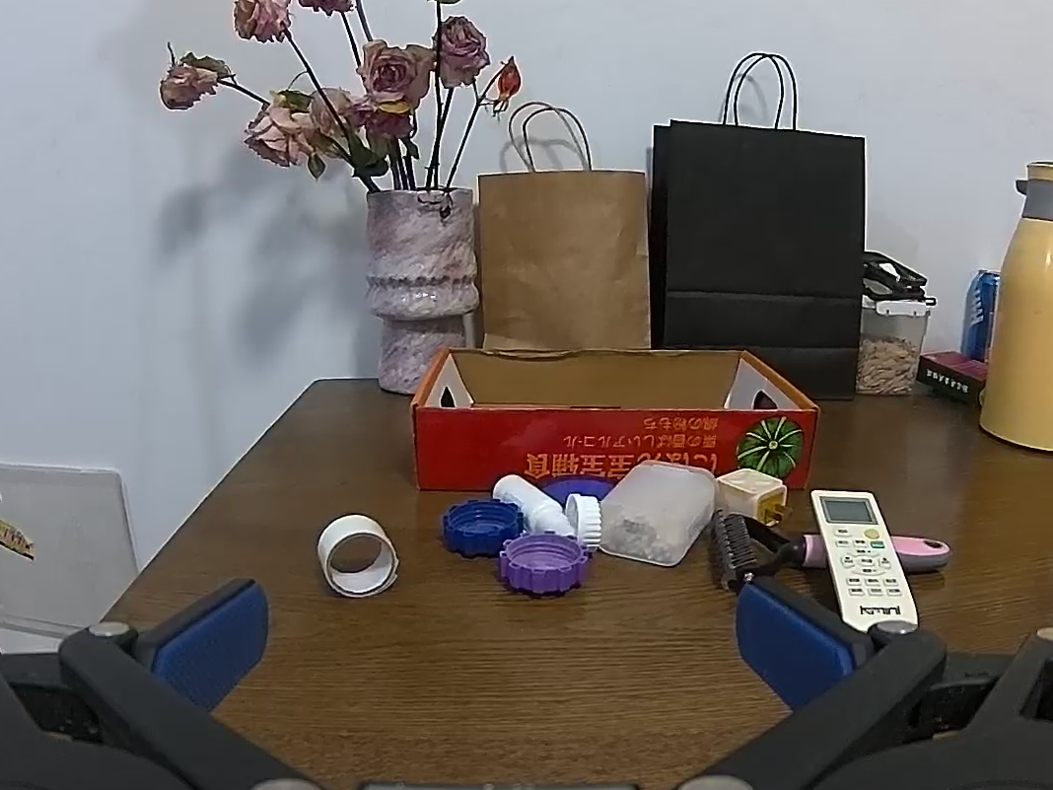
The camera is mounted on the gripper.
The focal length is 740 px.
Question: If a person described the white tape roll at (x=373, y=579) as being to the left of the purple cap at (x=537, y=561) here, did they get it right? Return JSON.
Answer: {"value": "yes"}

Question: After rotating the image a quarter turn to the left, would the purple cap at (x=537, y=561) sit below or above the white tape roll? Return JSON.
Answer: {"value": "above"}

